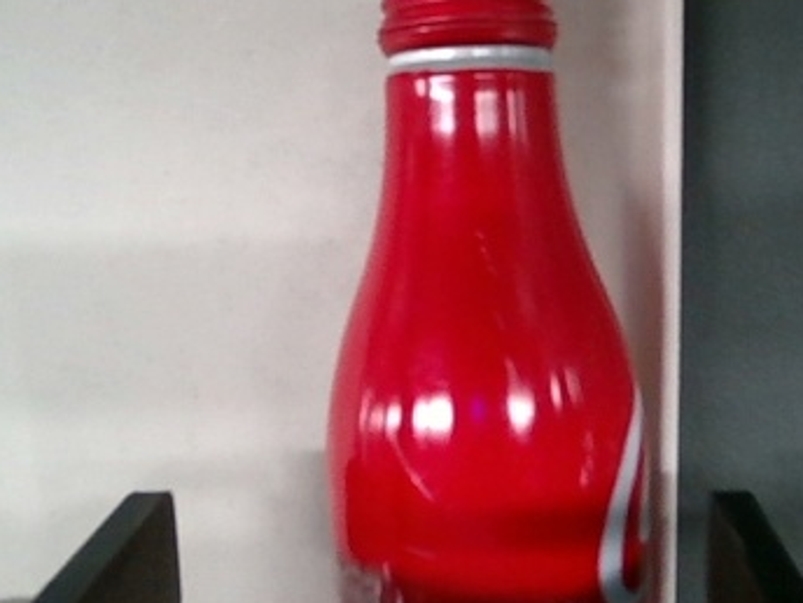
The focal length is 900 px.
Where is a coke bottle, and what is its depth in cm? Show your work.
Pixel: (479, 337)
Opposite edges: (341, 354), (623, 341)
Size in pixels = √((623 - 341)² + (354 - 341)²) = 282 px
Physical size ≈ 4.4 cm
Depth = focal length · physical size / size in pixels = 900 · 4.4 / 282 = 14.0 cm
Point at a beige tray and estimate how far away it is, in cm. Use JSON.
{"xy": [85, 106], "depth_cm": 17.6}
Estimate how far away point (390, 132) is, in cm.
14.2
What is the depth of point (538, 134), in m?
0.14
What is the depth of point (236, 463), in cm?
17.6
